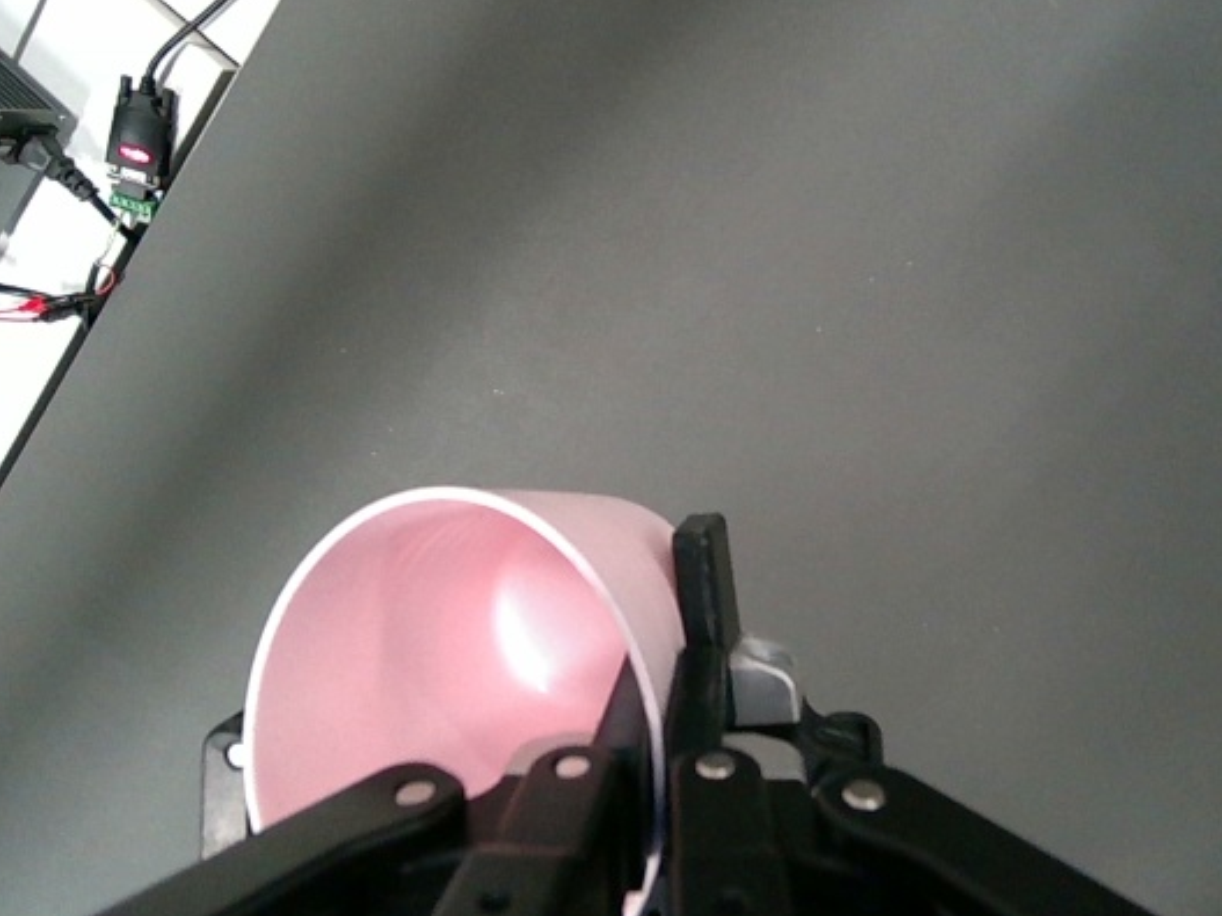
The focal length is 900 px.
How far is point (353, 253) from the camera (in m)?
0.565
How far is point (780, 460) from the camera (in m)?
0.561
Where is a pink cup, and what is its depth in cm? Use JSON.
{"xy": [460, 627], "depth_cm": 19.9}
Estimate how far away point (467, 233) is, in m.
0.550
